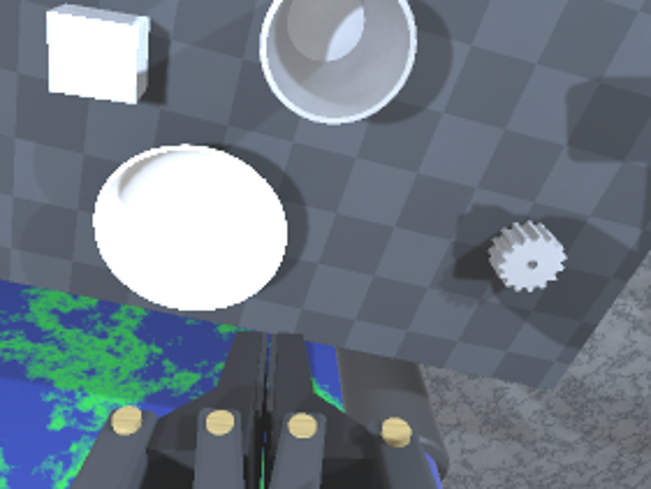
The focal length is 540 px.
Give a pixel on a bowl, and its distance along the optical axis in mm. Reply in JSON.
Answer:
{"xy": [191, 228], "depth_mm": 384}

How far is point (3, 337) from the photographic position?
0.681m

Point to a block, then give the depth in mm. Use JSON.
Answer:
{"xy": [98, 52], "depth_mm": 289}

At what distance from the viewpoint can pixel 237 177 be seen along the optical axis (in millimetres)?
359

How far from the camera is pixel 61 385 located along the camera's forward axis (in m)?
0.651

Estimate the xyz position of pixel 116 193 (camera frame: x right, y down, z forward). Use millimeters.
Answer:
(-137, -34, 343)

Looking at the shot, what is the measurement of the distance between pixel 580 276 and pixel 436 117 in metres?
0.183

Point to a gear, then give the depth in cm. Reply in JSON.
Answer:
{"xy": [527, 256], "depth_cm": 39.7}

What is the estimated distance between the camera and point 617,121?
37.1cm

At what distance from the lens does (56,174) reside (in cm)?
35.7

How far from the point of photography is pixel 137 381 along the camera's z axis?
0.694 m

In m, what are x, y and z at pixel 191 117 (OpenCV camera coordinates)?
(-0.089, -0.084, 0.344)

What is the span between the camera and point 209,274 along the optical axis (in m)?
0.394

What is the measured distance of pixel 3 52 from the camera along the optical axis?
31.2 centimetres

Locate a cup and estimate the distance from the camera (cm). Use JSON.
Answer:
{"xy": [337, 42], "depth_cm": 32.3}
